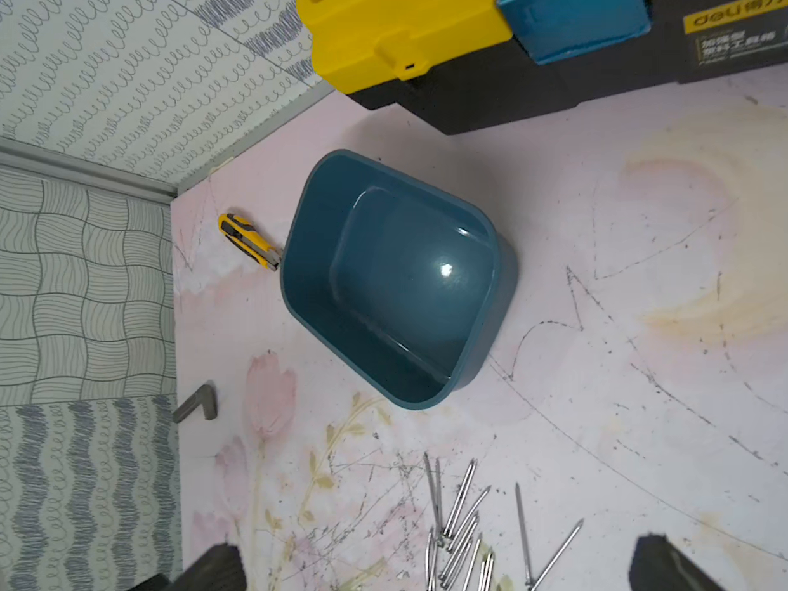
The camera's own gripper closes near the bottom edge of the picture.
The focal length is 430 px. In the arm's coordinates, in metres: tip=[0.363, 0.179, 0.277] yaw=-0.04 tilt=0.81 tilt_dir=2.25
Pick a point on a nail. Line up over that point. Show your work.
Nail: pixel (580, 520)
Going straight down, the gripper lands at: (641, 431)
Gap right in the picture ≈ -0.047 m
Gap up in the picture ≈ -0.068 m
Picture right, in the arm's axes = (cos(yaw), sin(yaw)) = (cos(-0.04), sin(-0.04)) = (0.999, -0.040)
Picture up, in the arm's axes = (-sin(yaw), cos(yaw)) = (0.040, 0.999)
Move = gap right × picture right + gap up × picture up = -0.047 × (0.999, -0.040) + (-0.068) × (0.040, 0.999) = (-0.050, -0.066) m
New position = tip + move = (0.363, 0.179) + (-0.050, -0.066) = (0.313, 0.113) m
Distance to move = √((-0.050)² + (-0.066)²) = 0.083 m
Lined up to begin with (within 0.02 m)? 0.083 ≥ 0.02, so no
